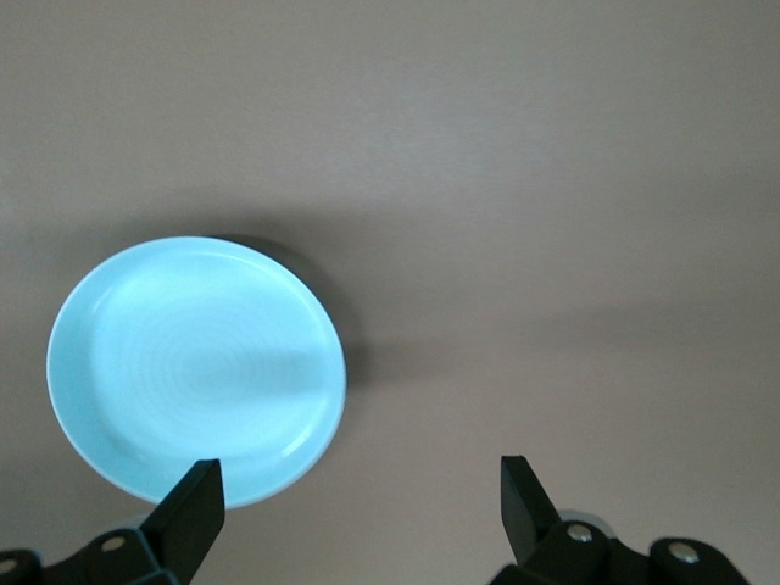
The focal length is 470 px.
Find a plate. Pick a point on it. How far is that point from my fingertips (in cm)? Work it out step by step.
Where the fingertips would meet: at (362, 466), depth ≈ 16.4 cm
Plate: at (193, 352), depth ≈ 31.5 cm
Ahead = object depth − fingertip depth = 31.5 − 16.4 = 15.1 cm
Right of the fingertips ≈ -12.3 cm
Down from the fingertips ≈ -2.1 cm
Distance = √(ahead² + right² + down²) = √(15.1² + (-12.3)² + (-2.1)²) = 19.6 cm
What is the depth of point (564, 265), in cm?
32.4
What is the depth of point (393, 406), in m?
0.335
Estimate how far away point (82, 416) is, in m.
0.310
